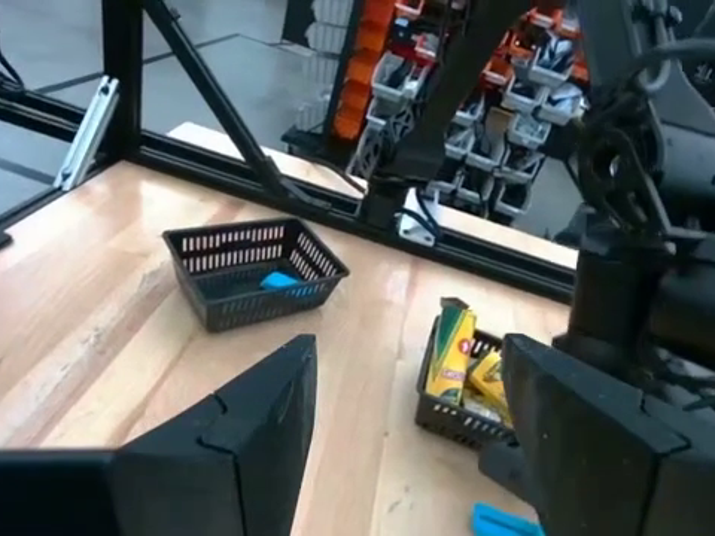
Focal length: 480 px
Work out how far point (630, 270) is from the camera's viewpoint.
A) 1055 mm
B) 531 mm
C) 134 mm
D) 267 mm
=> D) 267 mm
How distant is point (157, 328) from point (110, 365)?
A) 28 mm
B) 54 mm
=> B) 54 mm
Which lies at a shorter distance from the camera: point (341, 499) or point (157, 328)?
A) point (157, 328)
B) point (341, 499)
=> B) point (341, 499)
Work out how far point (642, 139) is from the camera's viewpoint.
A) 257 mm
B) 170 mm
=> A) 257 mm
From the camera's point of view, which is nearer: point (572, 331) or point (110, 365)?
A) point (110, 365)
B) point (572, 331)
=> B) point (572, 331)
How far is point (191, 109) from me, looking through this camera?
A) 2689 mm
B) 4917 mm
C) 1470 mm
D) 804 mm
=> A) 2689 mm
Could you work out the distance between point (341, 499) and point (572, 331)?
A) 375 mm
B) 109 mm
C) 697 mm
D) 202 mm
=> D) 202 mm
